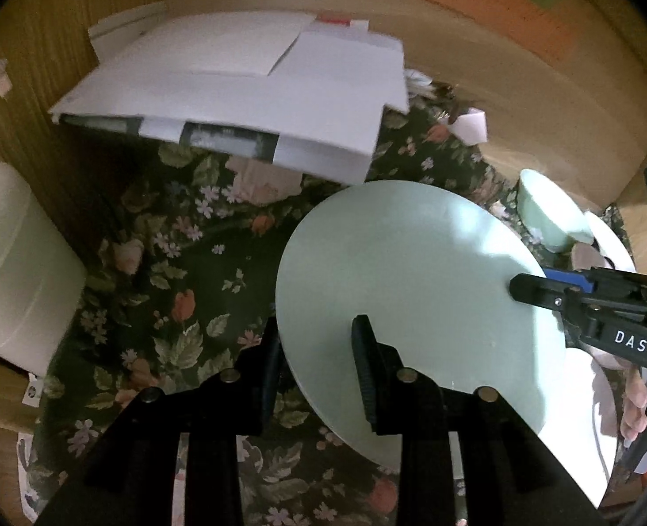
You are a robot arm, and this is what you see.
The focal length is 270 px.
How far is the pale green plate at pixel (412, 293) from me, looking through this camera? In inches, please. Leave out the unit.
5.8
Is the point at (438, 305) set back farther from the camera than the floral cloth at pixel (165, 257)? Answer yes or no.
No
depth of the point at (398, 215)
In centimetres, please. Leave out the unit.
16.8
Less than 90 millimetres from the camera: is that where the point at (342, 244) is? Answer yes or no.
No
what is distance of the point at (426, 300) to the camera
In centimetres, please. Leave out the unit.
14.6
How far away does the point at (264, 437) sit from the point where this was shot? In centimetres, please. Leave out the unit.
12.9
